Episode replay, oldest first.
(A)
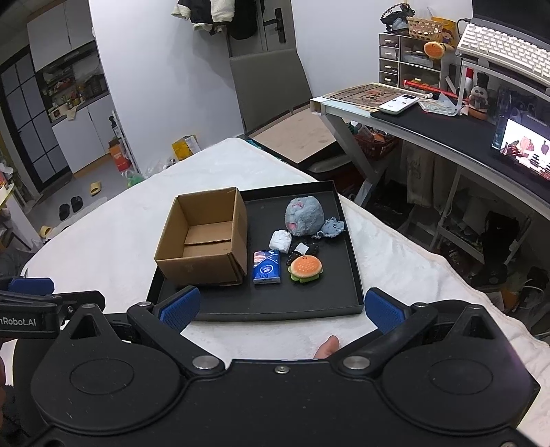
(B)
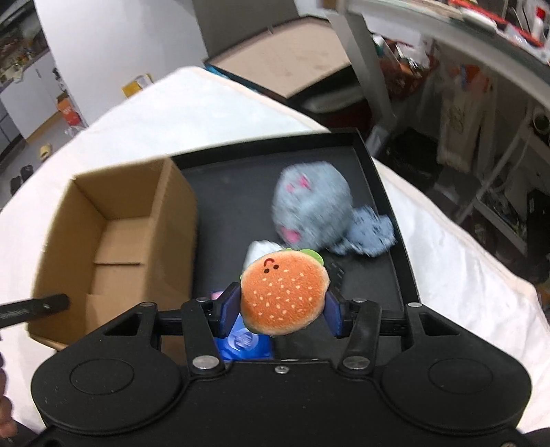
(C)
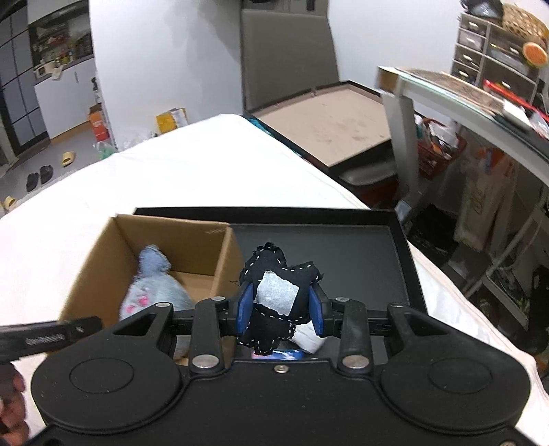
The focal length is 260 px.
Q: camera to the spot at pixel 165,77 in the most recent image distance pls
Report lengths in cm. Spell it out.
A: One hundred eighteen centimetres
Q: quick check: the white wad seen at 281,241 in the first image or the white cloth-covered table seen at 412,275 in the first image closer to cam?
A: The white cloth-covered table
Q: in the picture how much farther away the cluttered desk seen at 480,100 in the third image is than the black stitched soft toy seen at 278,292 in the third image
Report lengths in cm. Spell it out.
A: Thirteen centimetres
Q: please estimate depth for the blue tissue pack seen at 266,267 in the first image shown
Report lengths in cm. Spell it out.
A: Forty-eight centimetres
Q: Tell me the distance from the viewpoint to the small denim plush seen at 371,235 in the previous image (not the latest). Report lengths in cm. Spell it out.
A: Twenty-five centimetres
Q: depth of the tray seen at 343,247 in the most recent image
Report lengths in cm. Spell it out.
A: Thirty-four centimetres
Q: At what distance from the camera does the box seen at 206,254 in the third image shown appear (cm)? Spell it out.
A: Twenty-seven centimetres
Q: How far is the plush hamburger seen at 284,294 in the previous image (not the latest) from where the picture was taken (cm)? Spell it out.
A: Twelve centimetres
